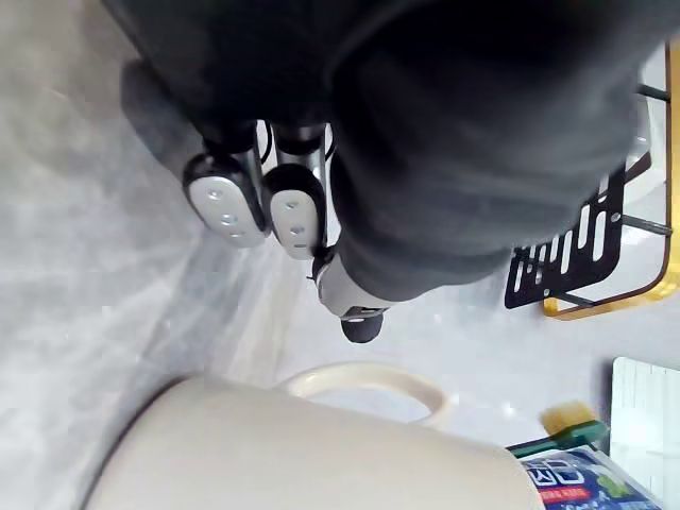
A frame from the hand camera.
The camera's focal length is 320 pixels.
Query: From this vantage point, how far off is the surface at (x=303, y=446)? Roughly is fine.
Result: around 7 centimeters
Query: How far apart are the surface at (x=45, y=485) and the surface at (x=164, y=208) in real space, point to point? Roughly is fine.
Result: around 6 centimeters
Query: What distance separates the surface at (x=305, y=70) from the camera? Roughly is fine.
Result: around 6 centimeters
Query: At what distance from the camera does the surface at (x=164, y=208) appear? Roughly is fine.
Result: around 8 centimeters
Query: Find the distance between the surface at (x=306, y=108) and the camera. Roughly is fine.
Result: around 8 centimeters
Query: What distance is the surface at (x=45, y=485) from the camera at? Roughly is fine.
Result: around 6 centimeters
